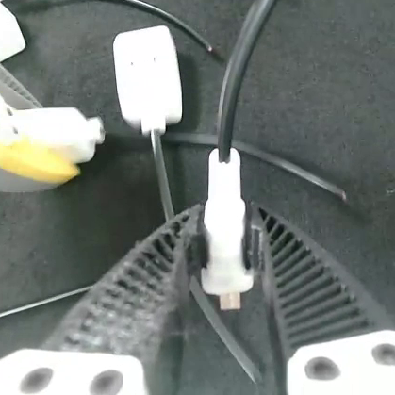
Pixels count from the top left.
Determine the physical width of the socket at <148, 74>. Measure in mm. No need to be exact. Leave out the unit. -> 32
